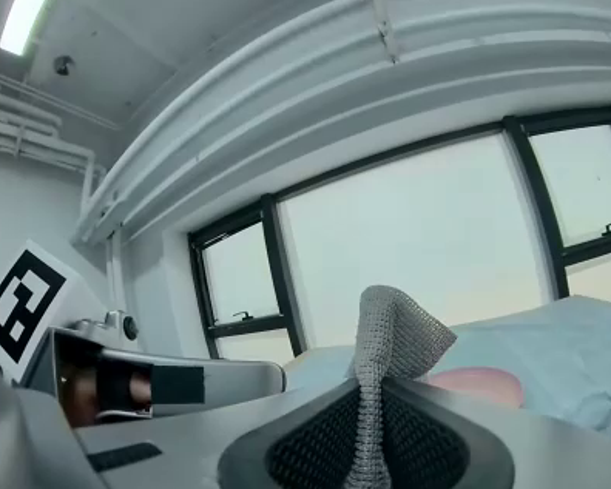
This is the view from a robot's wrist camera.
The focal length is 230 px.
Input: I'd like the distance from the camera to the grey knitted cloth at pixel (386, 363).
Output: Roughly 9.3 cm from the viewpoint.
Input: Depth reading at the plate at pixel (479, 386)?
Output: It's 36.0 cm away.
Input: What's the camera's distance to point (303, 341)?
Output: 154.0 cm from the camera.
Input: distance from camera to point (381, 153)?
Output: It's 137.5 cm away.
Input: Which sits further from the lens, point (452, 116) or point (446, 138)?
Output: Point (446, 138) is farther.
